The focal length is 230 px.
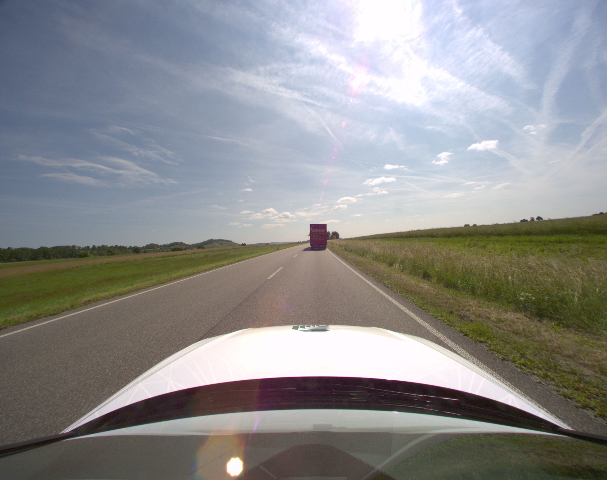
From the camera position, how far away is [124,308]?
18.8 ft

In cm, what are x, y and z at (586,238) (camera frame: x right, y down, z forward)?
(1317, -1, 1073)

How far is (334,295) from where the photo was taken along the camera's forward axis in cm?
620

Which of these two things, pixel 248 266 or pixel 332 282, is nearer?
pixel 332 282

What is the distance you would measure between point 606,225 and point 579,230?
3.94 ft

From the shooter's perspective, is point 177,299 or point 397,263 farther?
point 397,263

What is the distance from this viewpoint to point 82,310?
5.76 m

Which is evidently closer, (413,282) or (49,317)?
(49,317)

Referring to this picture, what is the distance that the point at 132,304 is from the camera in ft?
19.9

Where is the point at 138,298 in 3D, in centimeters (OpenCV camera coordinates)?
(-504, 175, 678)

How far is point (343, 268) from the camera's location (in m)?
12.3

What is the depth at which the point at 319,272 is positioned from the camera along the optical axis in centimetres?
1072

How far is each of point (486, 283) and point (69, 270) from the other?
5915 cm

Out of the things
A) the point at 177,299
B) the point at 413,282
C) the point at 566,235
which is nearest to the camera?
the point at 177,299

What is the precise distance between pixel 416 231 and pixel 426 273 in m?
26.0

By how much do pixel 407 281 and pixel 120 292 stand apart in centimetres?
1007

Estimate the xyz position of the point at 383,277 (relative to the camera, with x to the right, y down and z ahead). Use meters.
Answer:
(2.90, 1.49, 8.77)

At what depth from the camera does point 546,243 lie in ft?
36.0

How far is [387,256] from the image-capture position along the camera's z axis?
47.3 ft

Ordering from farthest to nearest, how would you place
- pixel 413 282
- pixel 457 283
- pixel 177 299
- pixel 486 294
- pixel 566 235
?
pixel 566 235, pixel 413 282, pixel 457 283, pixel 177 299, pixel 486 294

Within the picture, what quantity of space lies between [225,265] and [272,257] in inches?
262

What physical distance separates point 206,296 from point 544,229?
18529 mm

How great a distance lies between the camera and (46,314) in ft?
18.1
